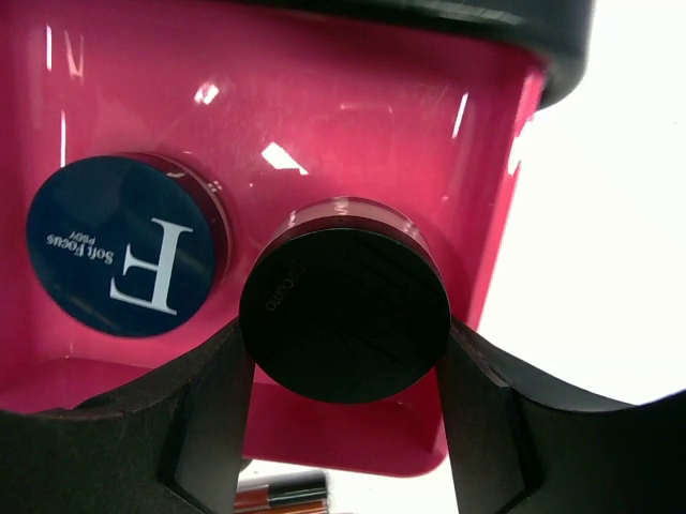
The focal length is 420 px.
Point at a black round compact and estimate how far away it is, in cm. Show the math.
Pixel: (343, 305)
Endpoints: (244, 340), (437, 268)
Apparent span = √((437 - 244)² + (340 - 268)²) = 206 px
True span ≈ 6.0 cm
Distance = focal length × true span / apparent span = 420 × 6.0 / 206 = 12.2 cm
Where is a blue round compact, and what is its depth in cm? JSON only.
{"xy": [127, 246], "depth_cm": 14.4}
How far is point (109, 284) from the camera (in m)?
0.146
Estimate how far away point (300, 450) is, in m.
0.152
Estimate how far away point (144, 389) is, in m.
0.082
